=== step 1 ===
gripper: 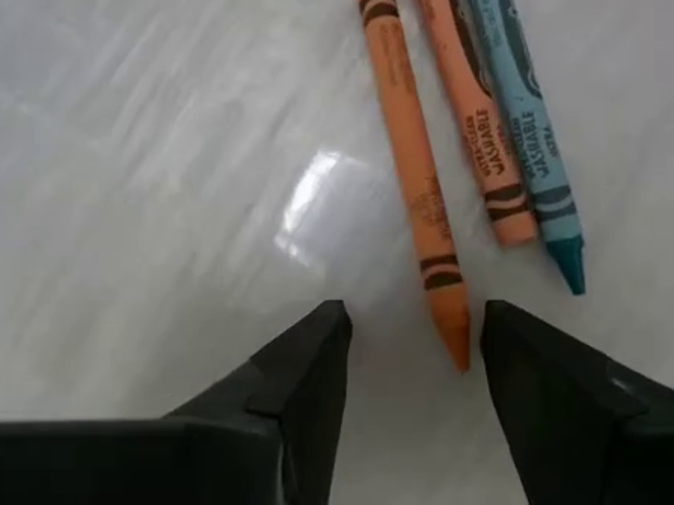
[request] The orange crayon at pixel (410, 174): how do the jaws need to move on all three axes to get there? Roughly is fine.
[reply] left 0 cm / up 3 cm / forward 0 cm
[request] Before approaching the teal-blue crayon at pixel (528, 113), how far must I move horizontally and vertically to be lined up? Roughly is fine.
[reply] right 2 cm / up 4 cm
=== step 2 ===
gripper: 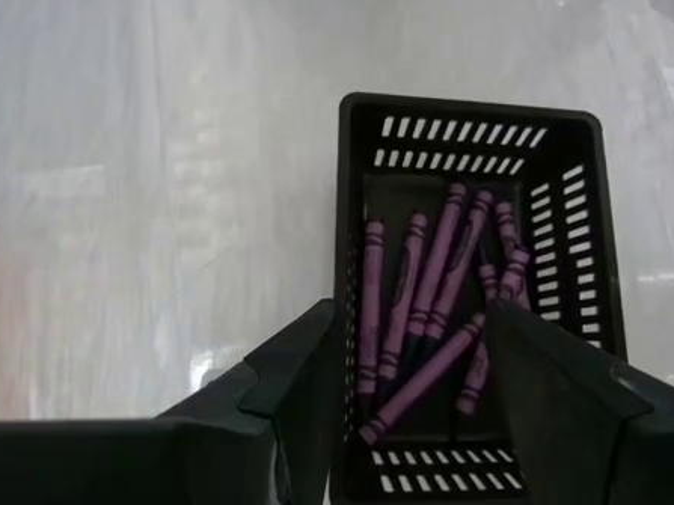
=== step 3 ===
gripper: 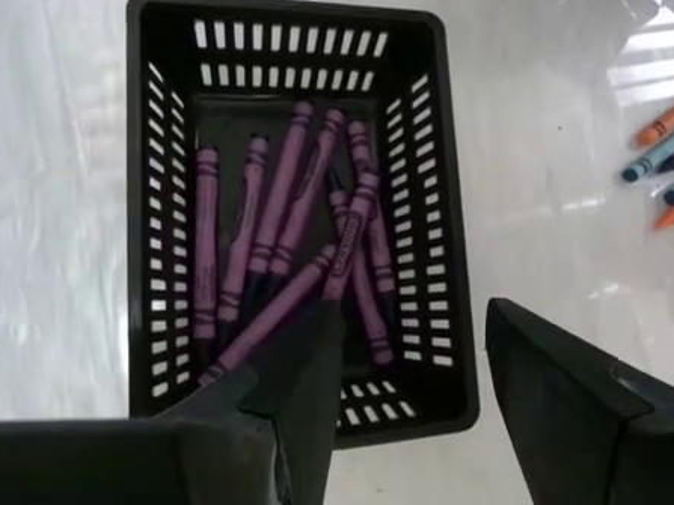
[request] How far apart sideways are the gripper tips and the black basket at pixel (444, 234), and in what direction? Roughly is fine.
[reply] right 2 cm
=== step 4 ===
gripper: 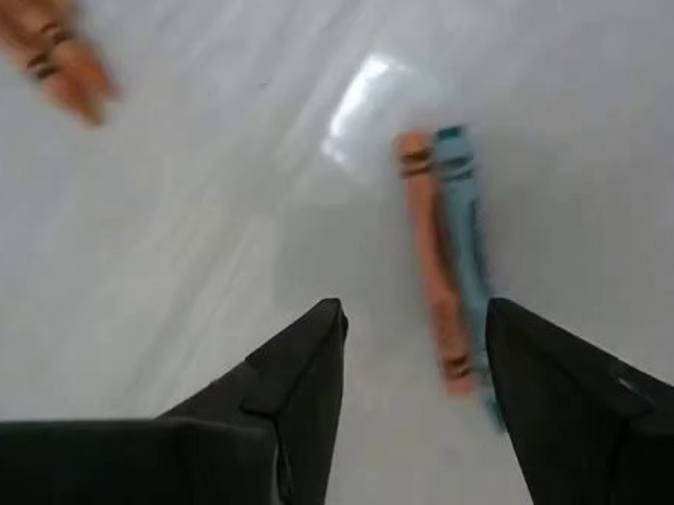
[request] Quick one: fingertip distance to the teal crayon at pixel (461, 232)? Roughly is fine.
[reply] 3 cm
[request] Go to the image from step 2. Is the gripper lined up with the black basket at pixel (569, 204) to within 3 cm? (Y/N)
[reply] N
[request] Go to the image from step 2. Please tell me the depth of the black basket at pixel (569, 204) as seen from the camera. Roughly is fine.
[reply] 22 cm
